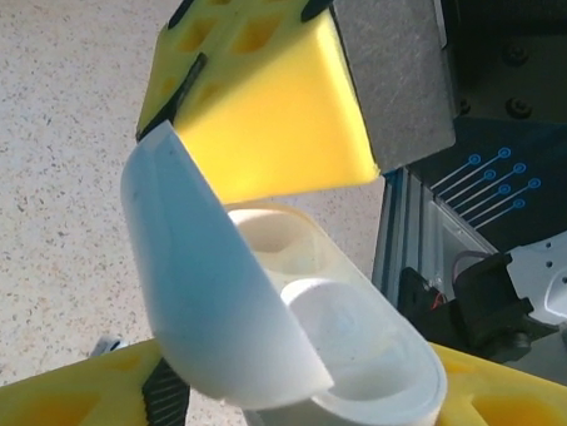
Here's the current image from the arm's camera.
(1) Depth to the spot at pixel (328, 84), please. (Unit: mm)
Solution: 83 millimeters
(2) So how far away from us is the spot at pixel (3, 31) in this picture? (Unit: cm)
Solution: 40.0 centimeters
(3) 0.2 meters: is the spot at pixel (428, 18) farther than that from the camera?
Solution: no
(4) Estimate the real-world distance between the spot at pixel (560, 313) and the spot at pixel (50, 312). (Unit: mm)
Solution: 411 millimeters
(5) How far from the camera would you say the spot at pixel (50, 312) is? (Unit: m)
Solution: 0.317 meters
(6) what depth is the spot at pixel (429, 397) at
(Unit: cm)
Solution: 6.6 centimeters
